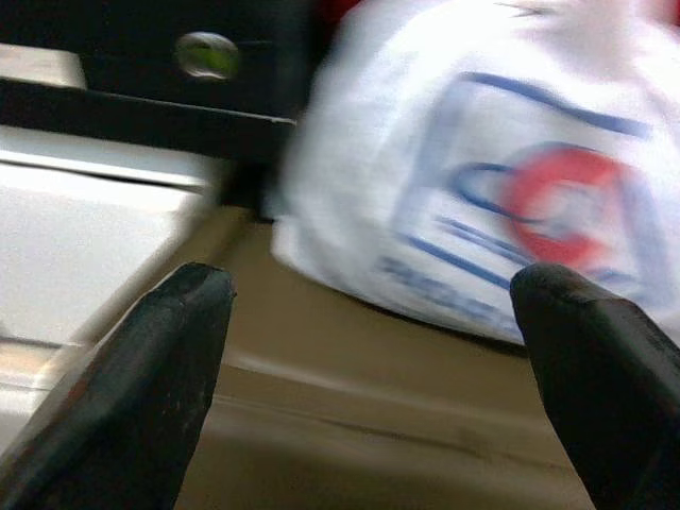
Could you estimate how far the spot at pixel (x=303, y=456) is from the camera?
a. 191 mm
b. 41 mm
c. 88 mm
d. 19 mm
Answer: a. 191 mm
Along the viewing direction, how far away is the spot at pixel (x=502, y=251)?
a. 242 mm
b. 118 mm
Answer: a. 242 mm
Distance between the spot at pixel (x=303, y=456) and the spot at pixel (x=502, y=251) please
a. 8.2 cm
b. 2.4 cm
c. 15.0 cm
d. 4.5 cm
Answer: c. 15.0 cm
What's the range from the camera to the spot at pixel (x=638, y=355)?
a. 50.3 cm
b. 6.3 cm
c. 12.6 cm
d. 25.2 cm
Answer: b. 6.3 cm
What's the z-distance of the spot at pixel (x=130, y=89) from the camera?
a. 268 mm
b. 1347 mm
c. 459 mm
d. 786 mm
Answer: a. 268 mm
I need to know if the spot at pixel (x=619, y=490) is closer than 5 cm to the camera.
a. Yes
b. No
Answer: b. No
